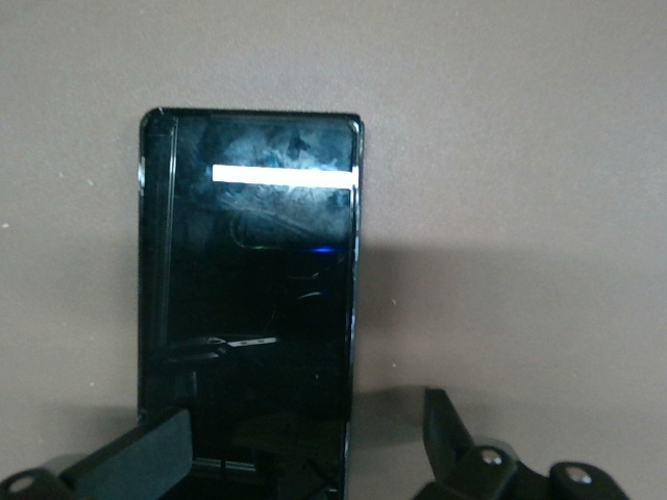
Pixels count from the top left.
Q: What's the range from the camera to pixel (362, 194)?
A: The camera is 13.7 cm from pixel (362, 194).
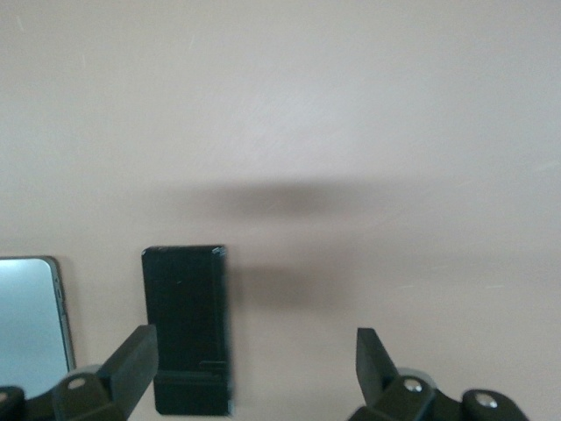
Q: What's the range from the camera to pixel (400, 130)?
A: The camera is 27.5 cm from pixel (400, 130).
